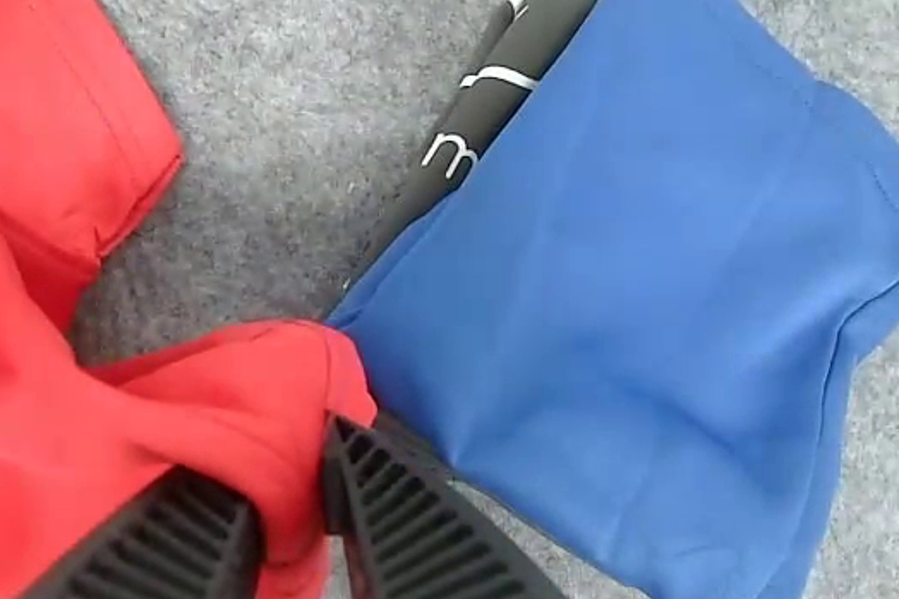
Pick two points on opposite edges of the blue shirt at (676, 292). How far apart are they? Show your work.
True size ≈ 13.3 cm
Endpoints: (497, 140), (841, 432)
Apparent size = sqrt((841 - 497)^2 + (432 - 140)^2) = 451 px
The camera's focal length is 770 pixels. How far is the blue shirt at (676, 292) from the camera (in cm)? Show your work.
Depth = focal length * true size / apparent size = 770 * 13.3 / 451 = 22.7 cm
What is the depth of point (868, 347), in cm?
24.7
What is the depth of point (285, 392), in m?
0.133
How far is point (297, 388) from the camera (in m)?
0.135
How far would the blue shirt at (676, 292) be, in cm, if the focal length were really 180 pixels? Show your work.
Depth = focal length * true size / apparent size = 180 * 13.3 / 451 = 5.3 cm
